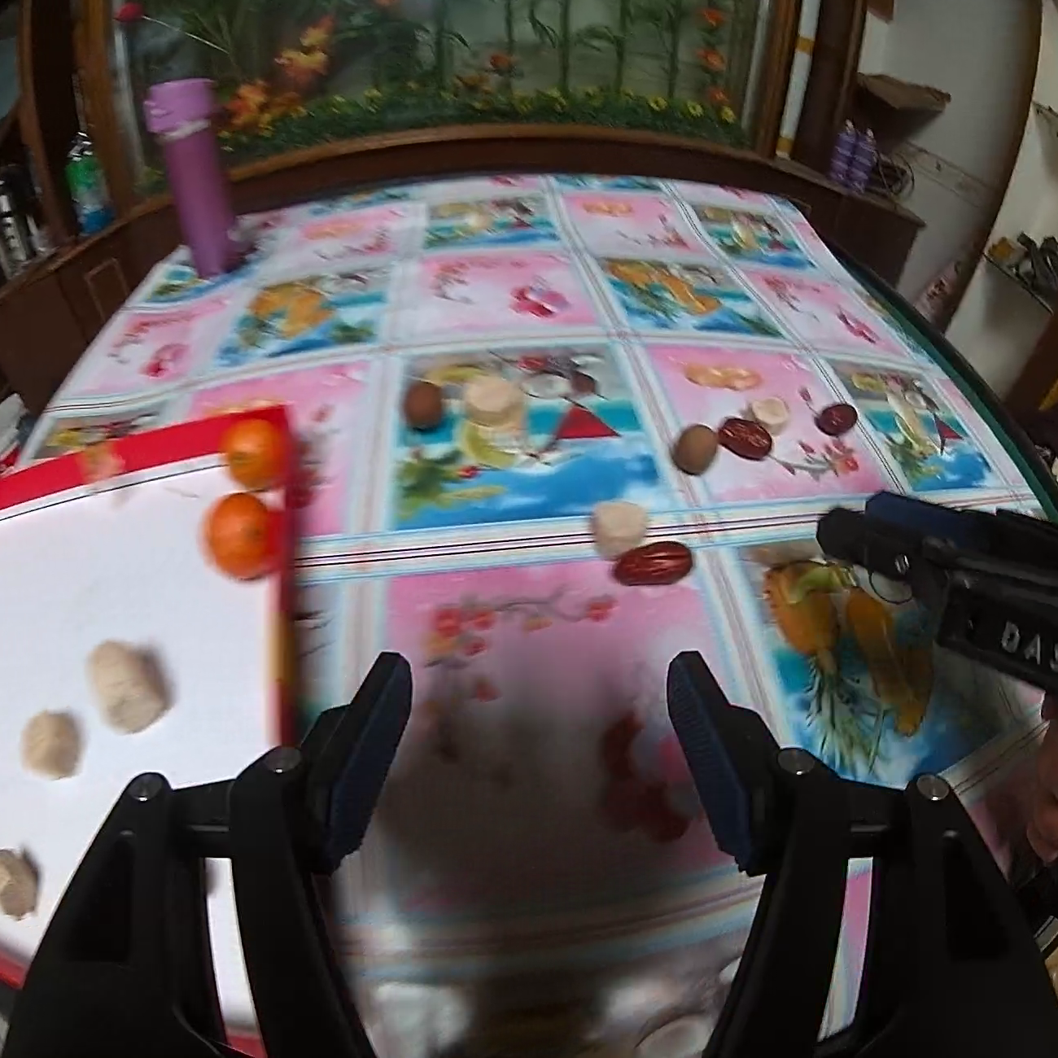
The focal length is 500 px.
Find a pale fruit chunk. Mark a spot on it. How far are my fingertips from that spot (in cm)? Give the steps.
Where the fingertips would meet: pixel (535, 667), depth ≈ 13.1 cm
Pale fruit chunk: pixel (621, 523), depth ≈ 19.1 cm
Forward = object depth - fingertip depth = 19.1 - 13.1 = 6.0 cm
Right of the fingertips ≈ 3.3 cm
Down from the fingertips ≈ -4.0 cm
Total distance = √(forward² + right² + down²) = √(6.0² + 3.3² + (-4.0)²) = 7.9 cm
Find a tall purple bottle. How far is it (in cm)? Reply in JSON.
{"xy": [209, 203], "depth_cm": 31.3}
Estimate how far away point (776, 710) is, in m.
0.16
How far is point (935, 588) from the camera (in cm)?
10.6
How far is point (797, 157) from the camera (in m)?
1.07
